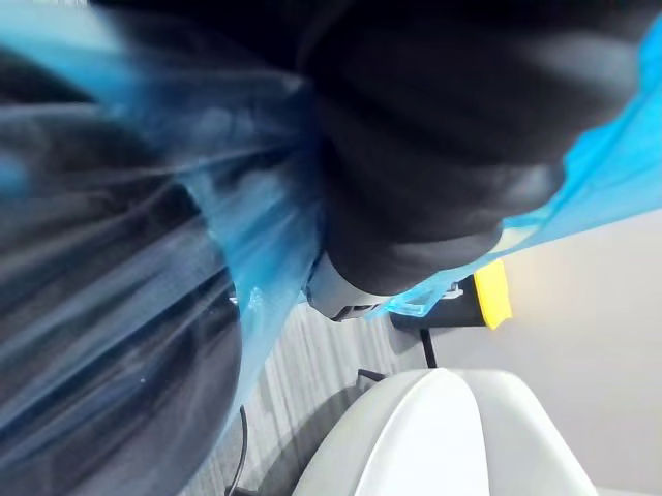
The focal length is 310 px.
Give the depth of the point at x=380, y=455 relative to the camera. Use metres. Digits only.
0.615
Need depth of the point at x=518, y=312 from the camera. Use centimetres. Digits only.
142.6
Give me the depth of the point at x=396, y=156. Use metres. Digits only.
0.076
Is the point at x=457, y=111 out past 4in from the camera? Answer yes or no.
No
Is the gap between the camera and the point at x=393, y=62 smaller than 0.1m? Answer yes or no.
Yes
